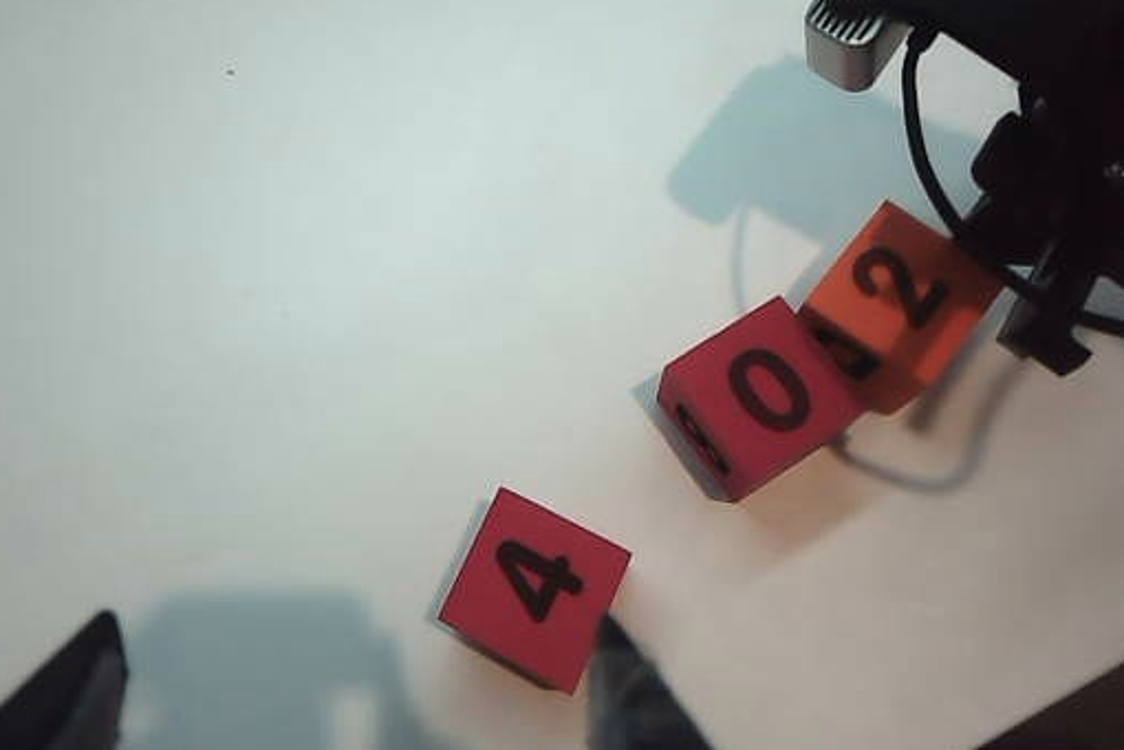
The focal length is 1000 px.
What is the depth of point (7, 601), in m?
0.42
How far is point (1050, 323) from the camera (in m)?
0.27
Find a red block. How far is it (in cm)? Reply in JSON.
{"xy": [532, 592], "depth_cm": 34.3}
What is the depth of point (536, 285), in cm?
43.5
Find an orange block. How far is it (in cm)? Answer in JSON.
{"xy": [900, 303], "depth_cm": 35.1}
